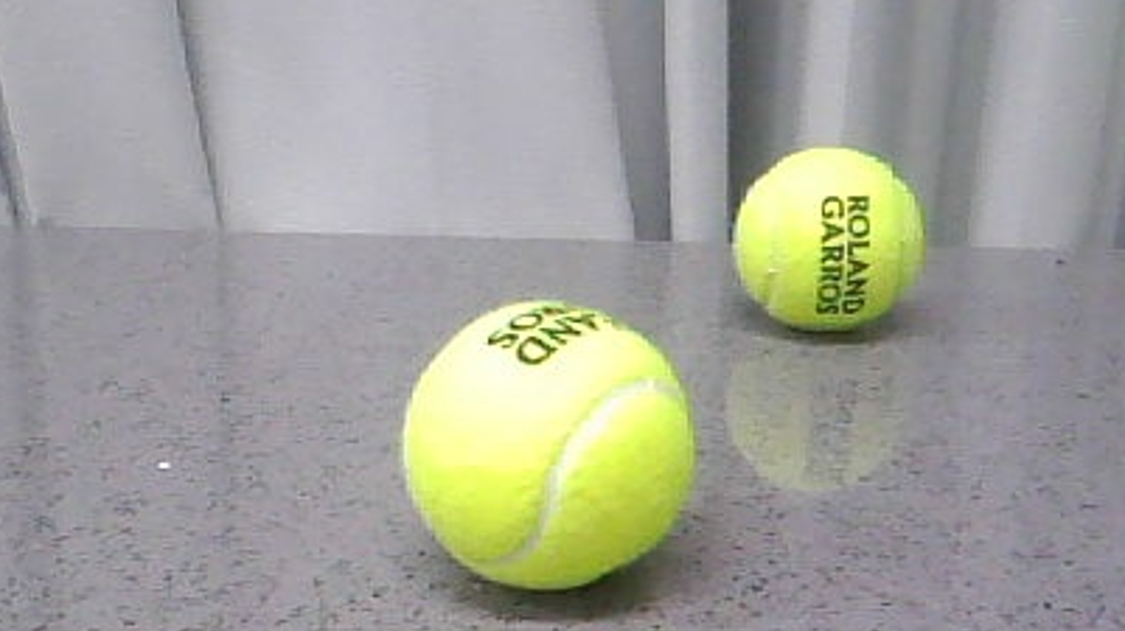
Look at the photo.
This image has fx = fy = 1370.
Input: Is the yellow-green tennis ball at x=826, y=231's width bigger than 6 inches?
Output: No
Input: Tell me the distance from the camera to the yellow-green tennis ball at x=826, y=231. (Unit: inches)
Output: The scene depth at the yellow-green tennis ball at x=826, y=231 is 19.3 inches.
